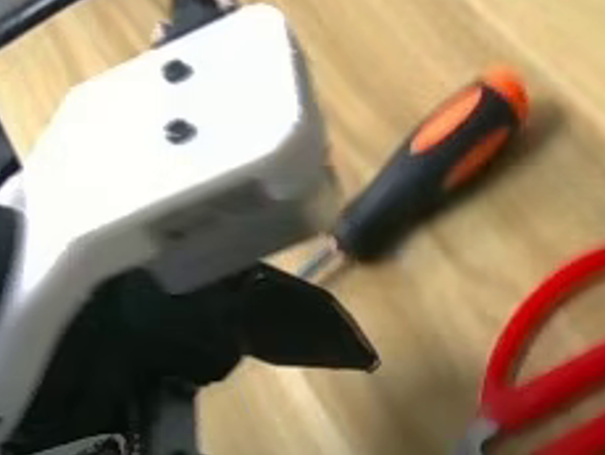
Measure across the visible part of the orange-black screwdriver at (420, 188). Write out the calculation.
Real size ≈ 2.4 cm
Endpoints: (392, 157), (438, 207)
Apparent size = √((438 − 392)² + (207 − 157)²) = 68 px
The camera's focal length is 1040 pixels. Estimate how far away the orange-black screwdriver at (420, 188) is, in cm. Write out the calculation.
Depth = focal length × real size ÷ apparent size = 1040 × 2.4 ÷ 68 = 36.7 cm
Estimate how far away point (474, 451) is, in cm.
31.0
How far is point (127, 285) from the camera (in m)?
0.214
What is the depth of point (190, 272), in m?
0.204
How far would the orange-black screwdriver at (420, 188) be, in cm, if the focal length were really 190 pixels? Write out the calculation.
Depth = focal length × real size ÷ apparent size = 190 × 2.4 ÷ 68 = 6.7 cm
